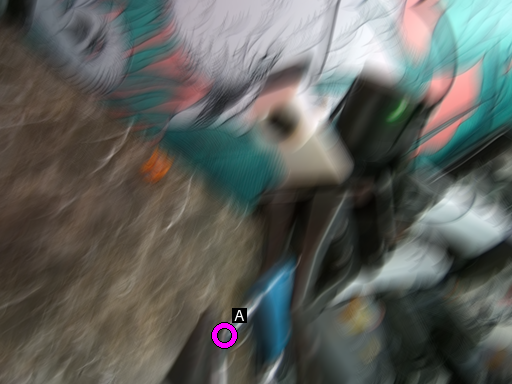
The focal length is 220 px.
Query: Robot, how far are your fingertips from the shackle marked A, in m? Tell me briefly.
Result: The distance separating the shackle marked A from the fingertips is 0.012m.
